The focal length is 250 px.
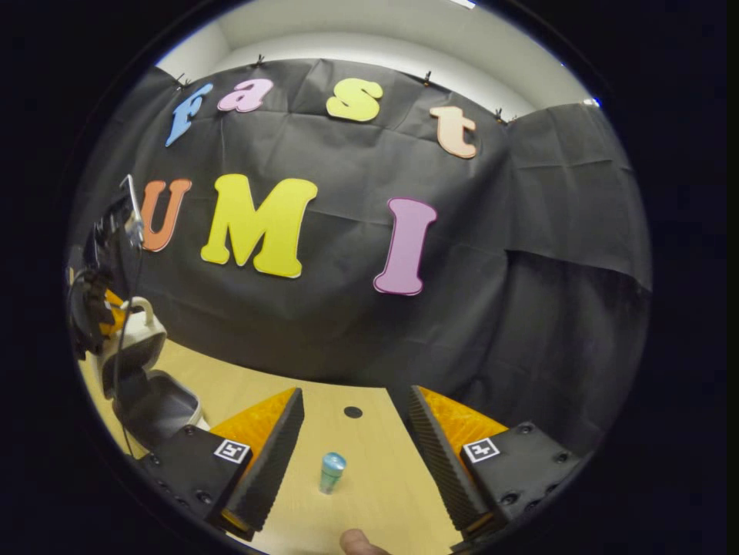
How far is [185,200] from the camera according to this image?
0.614 m

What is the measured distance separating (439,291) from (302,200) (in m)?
0.525

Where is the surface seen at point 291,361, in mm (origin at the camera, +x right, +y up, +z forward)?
(-247, -299, 734)

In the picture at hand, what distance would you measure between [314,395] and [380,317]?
0.341m

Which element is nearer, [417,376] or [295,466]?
[295,466]

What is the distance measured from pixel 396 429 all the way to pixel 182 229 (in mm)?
935

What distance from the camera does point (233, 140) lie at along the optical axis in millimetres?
631

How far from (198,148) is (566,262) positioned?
1308 millimetres

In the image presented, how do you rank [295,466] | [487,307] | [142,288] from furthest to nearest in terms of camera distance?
[487,307] → [142,288] → [295,466]

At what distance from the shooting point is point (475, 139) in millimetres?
775

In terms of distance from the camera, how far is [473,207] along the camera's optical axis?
0.800m

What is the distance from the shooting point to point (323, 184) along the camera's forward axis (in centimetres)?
68.9

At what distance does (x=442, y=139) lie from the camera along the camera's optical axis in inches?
29.30

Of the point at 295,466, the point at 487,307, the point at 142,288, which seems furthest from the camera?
the point at 487,307

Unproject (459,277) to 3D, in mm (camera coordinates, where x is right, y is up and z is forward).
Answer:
(300, 4, 811)

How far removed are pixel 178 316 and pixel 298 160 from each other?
66.3 centimetres

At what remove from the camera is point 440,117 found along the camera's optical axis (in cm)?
73.6

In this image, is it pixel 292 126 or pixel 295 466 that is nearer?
pixel 295 466

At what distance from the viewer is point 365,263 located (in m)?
0.719

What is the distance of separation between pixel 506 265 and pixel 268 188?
860mm

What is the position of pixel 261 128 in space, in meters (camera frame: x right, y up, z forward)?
(-0.342, 0.572, 0.646)

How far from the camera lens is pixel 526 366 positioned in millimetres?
717

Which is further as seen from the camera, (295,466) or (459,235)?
(459,235)
